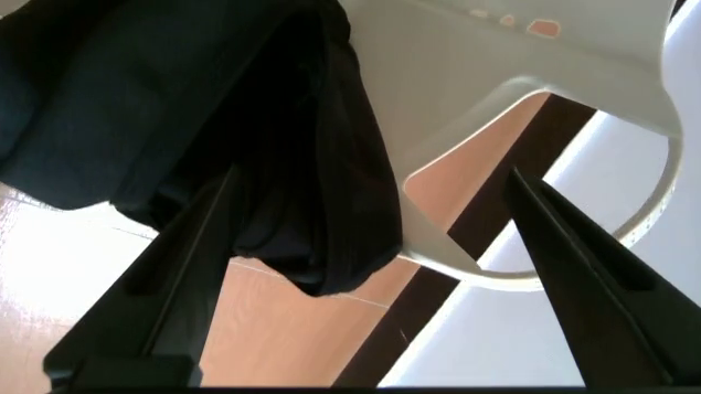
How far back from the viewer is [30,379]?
529 mm

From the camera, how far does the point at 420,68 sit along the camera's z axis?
0.28m

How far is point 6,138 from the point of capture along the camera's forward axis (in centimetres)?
12.4

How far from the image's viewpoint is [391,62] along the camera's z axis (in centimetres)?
29.6

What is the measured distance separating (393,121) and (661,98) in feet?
0.47

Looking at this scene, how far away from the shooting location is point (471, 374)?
0.55m

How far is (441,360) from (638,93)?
531 millimetres

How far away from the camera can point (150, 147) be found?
13.1 centimetres

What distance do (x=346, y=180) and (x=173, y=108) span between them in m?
0.07

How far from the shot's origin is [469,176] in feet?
2.04

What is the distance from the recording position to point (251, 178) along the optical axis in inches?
5.95

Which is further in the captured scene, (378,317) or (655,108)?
(378,317)

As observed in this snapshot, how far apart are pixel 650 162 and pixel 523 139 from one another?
0.621 ft

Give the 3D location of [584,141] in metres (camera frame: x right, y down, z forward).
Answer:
(0.358, -0.084, 0.540)

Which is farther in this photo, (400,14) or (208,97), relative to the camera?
(400,14)

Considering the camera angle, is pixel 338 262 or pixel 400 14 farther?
pixel 400 14

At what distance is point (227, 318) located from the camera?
0.60m

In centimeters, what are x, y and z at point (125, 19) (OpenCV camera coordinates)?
(-8.0, -6.3, 12.4)

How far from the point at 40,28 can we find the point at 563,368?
57.8cm

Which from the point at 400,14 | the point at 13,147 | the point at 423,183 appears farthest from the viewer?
the point at 423,183

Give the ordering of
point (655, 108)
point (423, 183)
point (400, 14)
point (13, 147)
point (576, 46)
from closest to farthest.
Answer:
point (13, 147)
point (655, 108)
point (576, 46)
point (400, 14)
point (423, 183)

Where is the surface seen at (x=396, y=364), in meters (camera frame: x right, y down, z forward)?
(0.088, 0.316, 0.666)

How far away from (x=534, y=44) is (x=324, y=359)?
67.8 cm
